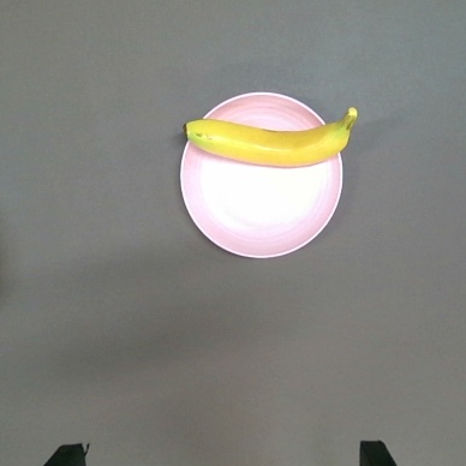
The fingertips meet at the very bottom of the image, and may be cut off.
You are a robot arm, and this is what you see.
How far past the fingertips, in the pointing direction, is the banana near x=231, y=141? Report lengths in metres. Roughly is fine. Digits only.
0.39
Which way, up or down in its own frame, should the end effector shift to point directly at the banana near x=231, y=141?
up
